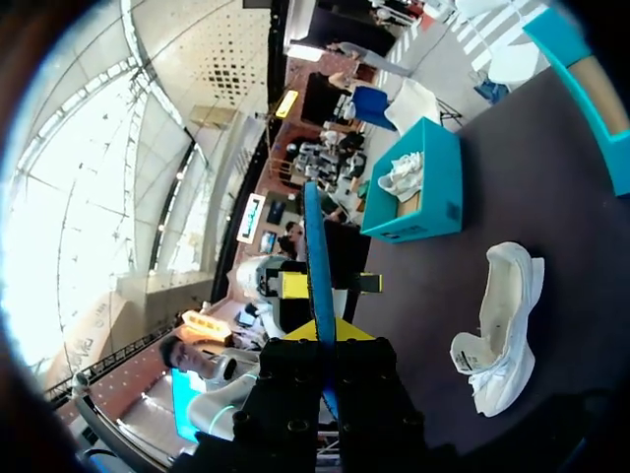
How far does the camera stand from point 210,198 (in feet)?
19.236

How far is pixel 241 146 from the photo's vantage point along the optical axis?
5989 millimetres

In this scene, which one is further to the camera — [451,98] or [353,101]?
[353,101]

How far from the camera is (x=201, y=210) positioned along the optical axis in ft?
19.059

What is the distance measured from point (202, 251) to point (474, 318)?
7.615m

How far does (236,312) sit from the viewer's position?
5877mm

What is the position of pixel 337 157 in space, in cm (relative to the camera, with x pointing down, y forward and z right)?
(-193.4, 443.1, 19.3)

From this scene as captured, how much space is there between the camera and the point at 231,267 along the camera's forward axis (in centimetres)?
695.5

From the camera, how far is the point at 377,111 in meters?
2.523

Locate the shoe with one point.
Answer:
[502, 326]

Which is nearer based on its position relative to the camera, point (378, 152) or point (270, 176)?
point (378, 152)

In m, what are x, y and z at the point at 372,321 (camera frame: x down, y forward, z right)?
(0.315, 0.771, 0.175)

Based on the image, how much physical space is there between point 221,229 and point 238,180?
1849 millimetres

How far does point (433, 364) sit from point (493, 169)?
1.589ft

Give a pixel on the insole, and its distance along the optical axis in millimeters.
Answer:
(315,256), 97 millimeters

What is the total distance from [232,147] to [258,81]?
233.8 centimetres

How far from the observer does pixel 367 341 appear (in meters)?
0.084

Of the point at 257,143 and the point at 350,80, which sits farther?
the point at 257,143

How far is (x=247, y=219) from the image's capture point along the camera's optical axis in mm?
6937
